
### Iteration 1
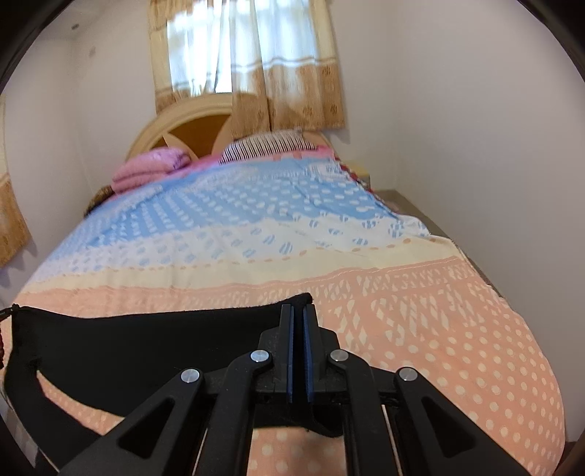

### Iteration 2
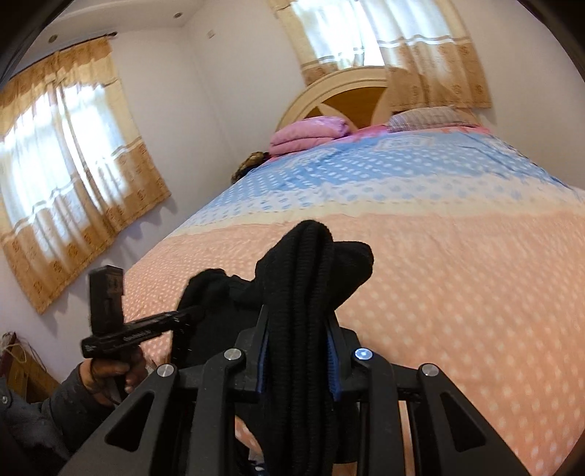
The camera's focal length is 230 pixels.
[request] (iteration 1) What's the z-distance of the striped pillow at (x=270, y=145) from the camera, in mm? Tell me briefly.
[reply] Somewhere near 1329 mm.
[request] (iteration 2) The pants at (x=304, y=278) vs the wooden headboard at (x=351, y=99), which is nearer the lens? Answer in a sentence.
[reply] It's the pants.
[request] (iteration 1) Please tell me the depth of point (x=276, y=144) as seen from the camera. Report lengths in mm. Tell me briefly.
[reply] Maybe 1335 mm.
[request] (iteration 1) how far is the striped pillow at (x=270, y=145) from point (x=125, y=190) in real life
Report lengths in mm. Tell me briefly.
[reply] About 1083 mm.
